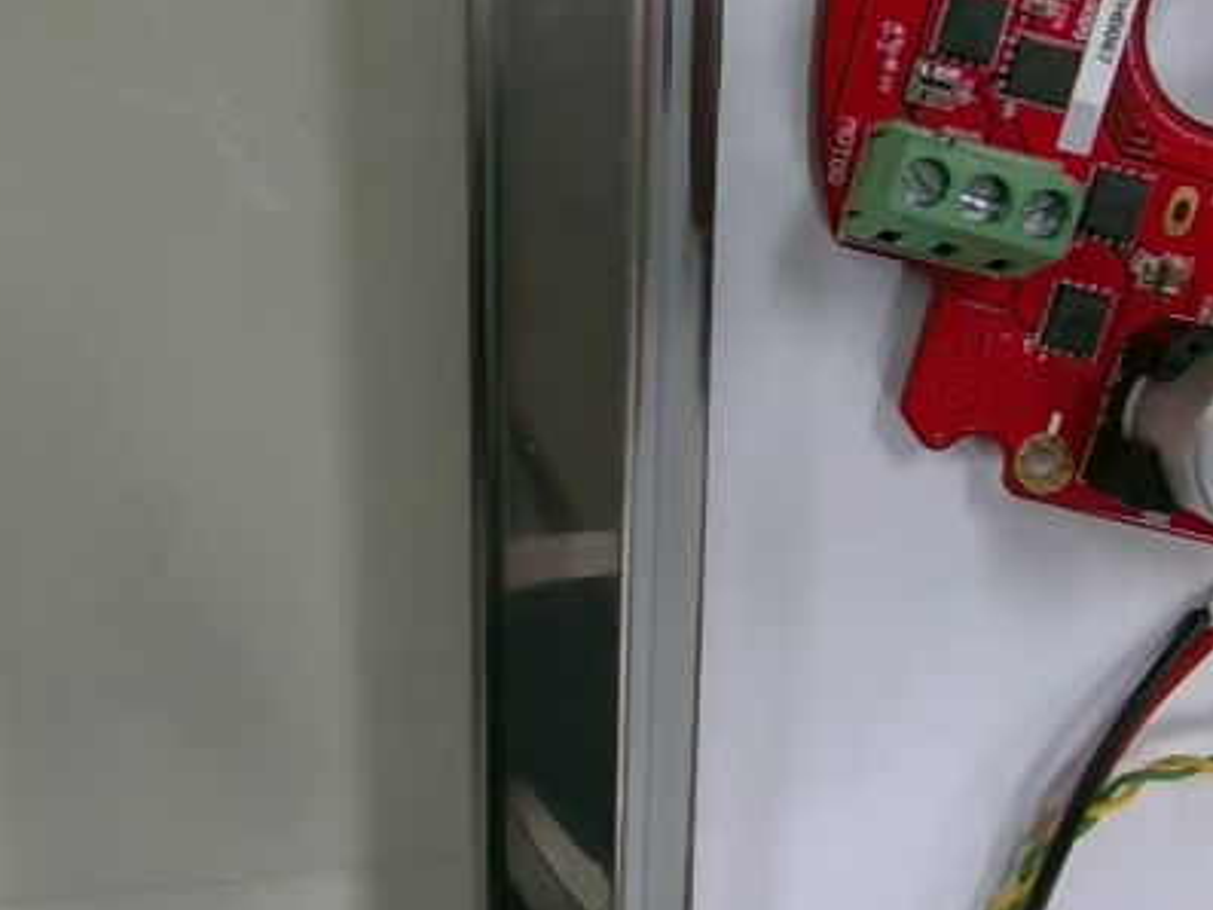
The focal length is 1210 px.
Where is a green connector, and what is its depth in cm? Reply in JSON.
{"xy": [902, 190], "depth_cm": 9.3}
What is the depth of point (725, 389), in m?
0.111
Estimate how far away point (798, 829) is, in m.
0.125
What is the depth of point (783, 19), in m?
0.103
